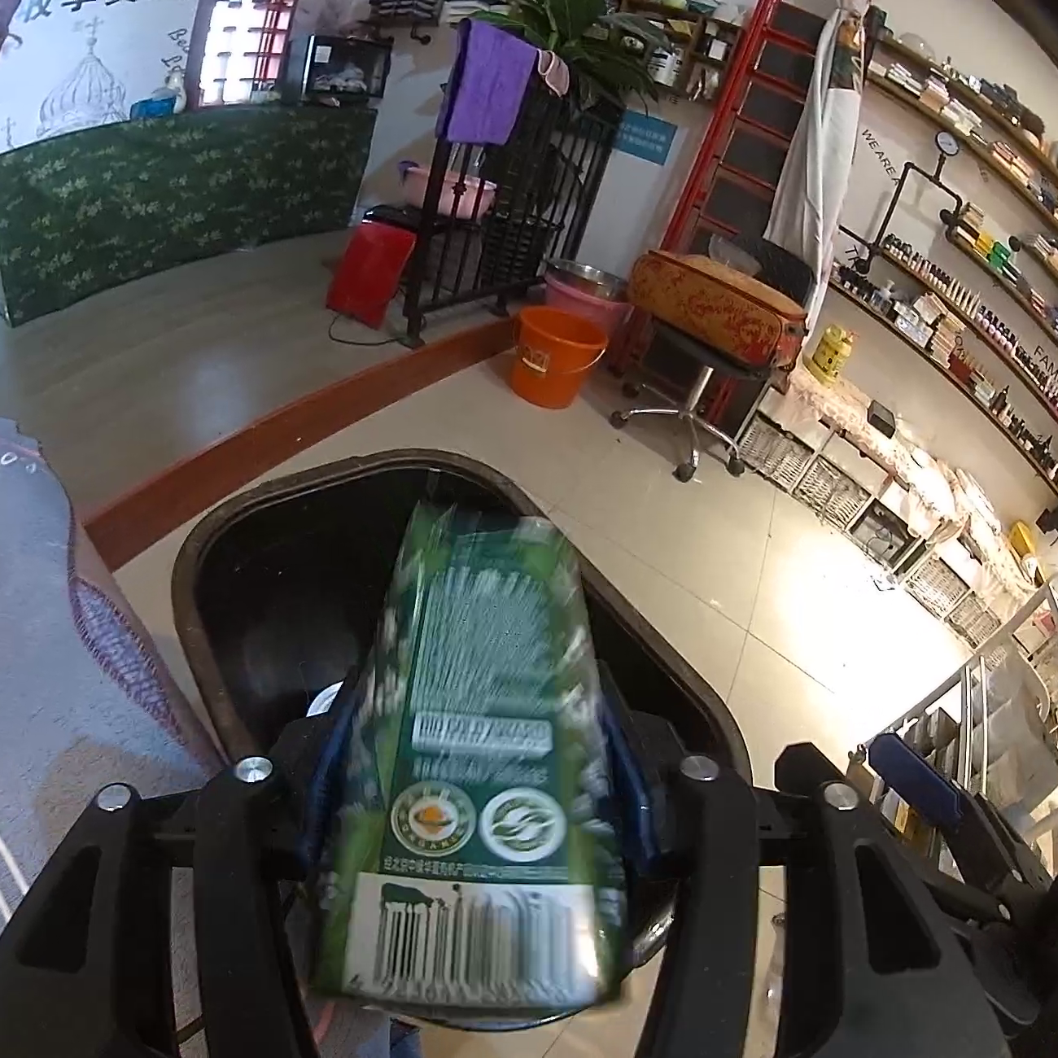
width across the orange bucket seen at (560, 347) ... 0.7 feet.
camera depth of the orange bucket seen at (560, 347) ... 4.6 feet.
